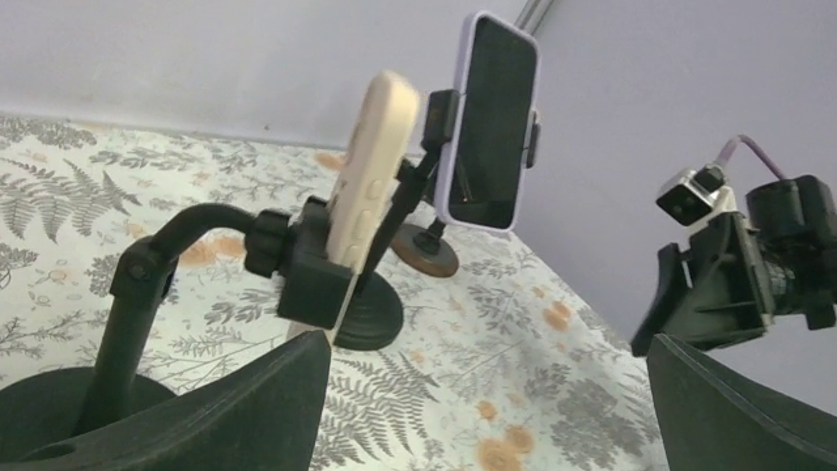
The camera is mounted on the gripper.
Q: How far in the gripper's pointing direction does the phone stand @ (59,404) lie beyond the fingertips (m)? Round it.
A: Depth-wise, along the approach, the phone stand @ (59,404) lies in front of the fingers by 0.06 metres.
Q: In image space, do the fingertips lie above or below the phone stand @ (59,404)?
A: In the picture, the fingertips are above the phone stand @ (59,404).
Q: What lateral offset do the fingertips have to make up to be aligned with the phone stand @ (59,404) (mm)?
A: Measured sideways from the fingers, the position of the phone stand @ (59,404) is 235 millimetres to the left.
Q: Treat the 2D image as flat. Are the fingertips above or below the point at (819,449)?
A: In the 2D image, the fingertips are above the point at (819,449).
